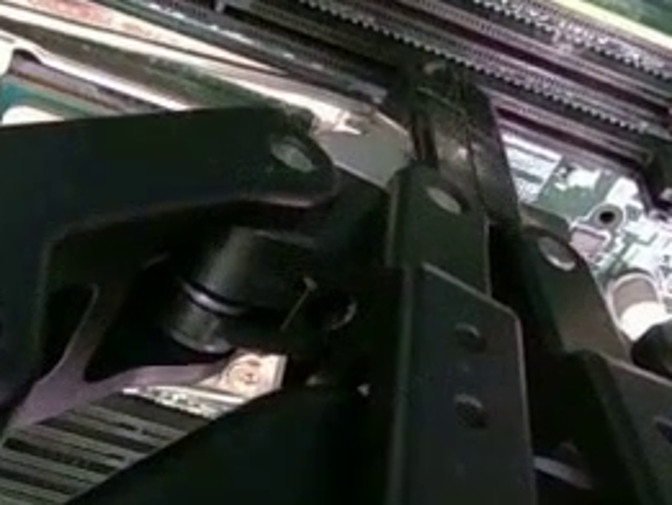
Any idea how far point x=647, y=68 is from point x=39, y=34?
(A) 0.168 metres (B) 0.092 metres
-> (B) 0.092 metres
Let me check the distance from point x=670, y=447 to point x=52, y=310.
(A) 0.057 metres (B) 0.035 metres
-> (A) 0.057 metres
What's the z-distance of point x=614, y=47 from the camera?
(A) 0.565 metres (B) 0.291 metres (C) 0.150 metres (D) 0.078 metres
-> (C) 0.150 metres
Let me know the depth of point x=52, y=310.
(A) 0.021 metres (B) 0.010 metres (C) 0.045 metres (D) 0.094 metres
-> (D) 0.094 metres
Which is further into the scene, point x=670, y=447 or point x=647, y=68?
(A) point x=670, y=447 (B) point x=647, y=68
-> (B) point x=647, y=68
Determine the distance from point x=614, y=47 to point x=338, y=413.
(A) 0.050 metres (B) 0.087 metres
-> (B) 0.087 metres
